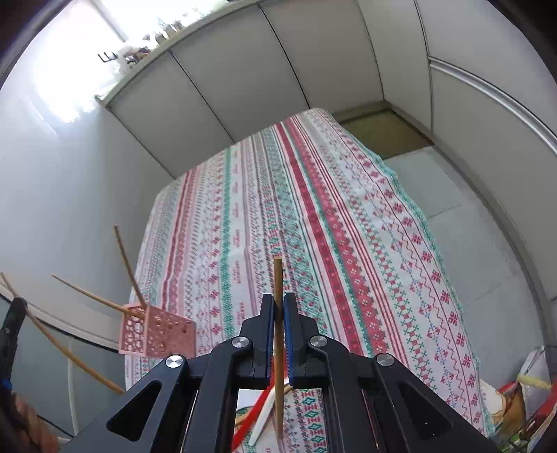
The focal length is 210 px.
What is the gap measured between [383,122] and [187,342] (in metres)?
1.164

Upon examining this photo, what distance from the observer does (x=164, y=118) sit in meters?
0.771

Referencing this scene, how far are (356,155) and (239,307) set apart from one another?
1.109 feet

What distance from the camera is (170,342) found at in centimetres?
25.2

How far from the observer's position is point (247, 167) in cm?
48.2

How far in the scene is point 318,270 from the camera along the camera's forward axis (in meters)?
0.284

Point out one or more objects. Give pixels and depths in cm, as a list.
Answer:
- white spoon (265, 415): 21.0 cm
- pink perforated holder (157, 335): 23.7 cm
- striped tablecloth (313, 216): 32.6 cm

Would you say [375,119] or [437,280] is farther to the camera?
[375,119]

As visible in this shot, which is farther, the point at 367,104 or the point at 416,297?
the point at 367,104

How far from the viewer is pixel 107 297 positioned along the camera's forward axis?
0.508 meters

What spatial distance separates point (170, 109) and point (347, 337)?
1066 millimetres

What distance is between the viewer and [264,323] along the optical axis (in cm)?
9.5

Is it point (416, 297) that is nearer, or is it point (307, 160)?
point (416, 297)

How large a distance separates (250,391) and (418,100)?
1020 mm

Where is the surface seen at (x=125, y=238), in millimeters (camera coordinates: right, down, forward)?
(-583, -26, 662)

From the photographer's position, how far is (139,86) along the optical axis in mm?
599

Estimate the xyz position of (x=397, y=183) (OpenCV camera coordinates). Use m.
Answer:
(0.189, -0.100, 0.298)

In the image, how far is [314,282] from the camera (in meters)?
0.279
